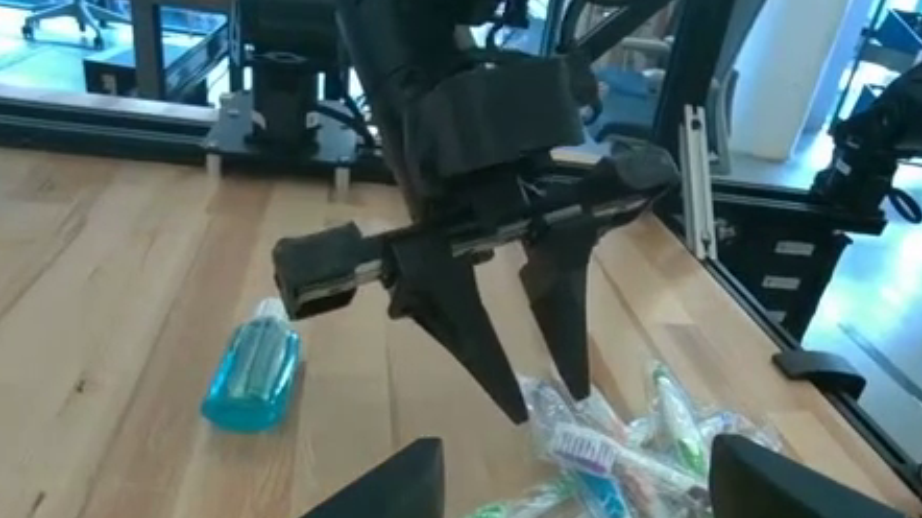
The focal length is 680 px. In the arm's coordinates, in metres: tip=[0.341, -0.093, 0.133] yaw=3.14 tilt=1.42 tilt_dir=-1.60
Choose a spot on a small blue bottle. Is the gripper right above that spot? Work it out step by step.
Small blue bottle: pixel (253, 370)
Spot straight below the gripper: below the image
Error right in the image: about -0.121 m
Error up in the image: about 0.192 m
Image right, in the arm's axes = (cos(yaw), sin(yaw)) = (cos(3.14), sin(3.14)) = (-1.000, 0.002)
Image up, in the arm's axes = (-sin(yaw), cos(yaw)) = (-0.002, -1.000)
Move = error right * image right + error up * image up = -0.121 * (-1.000, 0.002) + 0.192 * (-0.002, -1.000) = (0.121, -0.192) m
Goal = tip + move = (0.341, -0.093) + (0.121, -0.192) = (0.462, -0.285) m
Length of the move = sqrt(0.121^2 + (-0.192)^2) = 0.227 m
Lined up (within 0.02 m)? 0.227 >= 0.02, so no
